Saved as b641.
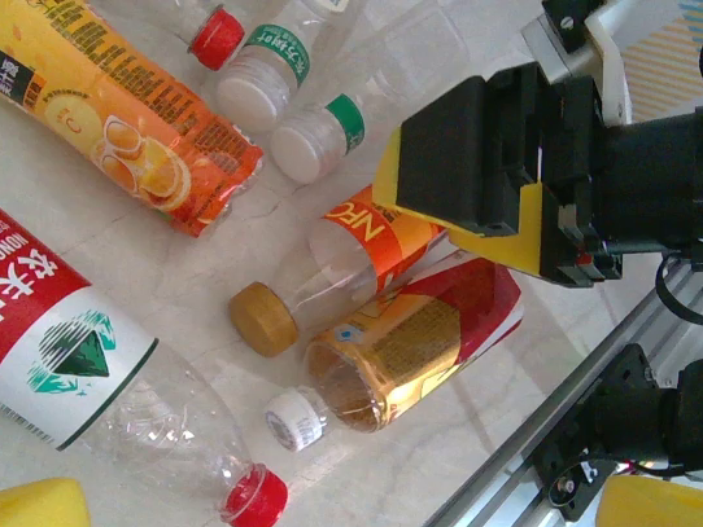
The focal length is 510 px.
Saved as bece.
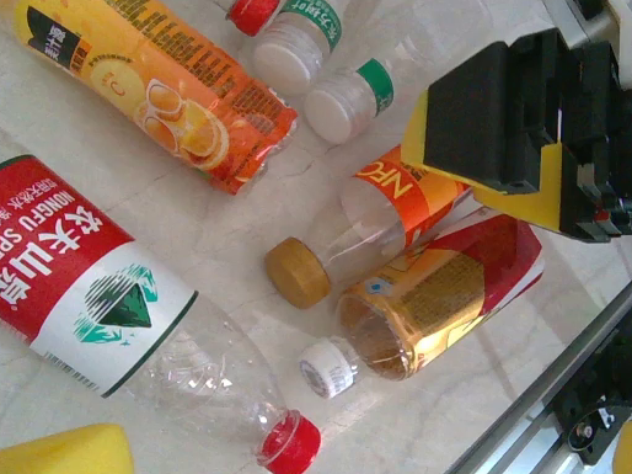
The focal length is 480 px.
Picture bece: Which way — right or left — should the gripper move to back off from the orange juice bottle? Right
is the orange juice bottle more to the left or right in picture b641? Left
